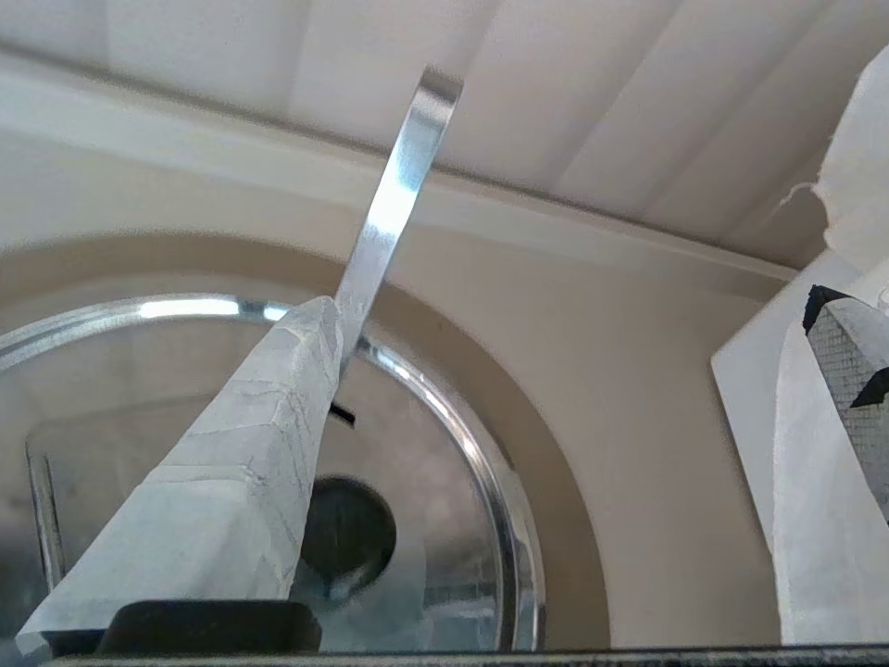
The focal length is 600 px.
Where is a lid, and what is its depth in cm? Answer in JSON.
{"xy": [435, 500], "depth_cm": 26.1}
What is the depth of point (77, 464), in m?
0.206
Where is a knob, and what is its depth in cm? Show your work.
Location: (351, 534)
Endpoints: (340, 600), (359, 480)
Apparent size = sqrt((359 - 340)^2 + (600 - 480)^2) = 121 px
Actual size: about 4.4 cm
Distance = focal length * actual size / apparent size = 600 * 4.4 / 121 = 21.8 cm
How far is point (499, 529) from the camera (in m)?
0.268
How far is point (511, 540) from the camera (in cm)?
26.6
